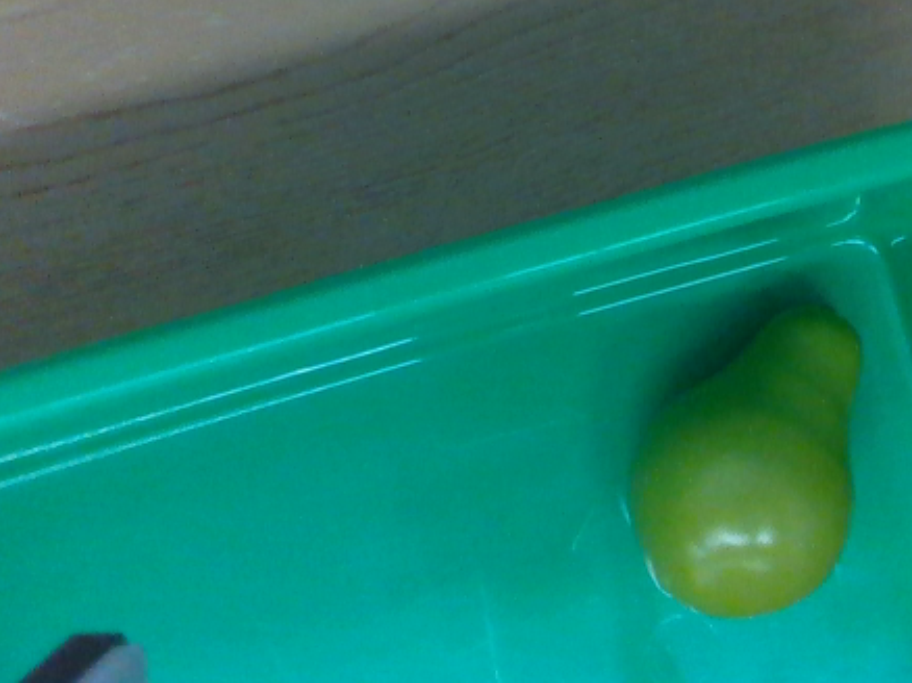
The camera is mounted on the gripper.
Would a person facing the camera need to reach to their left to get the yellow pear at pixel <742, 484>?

Yes.

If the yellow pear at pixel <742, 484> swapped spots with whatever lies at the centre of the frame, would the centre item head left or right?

Right.

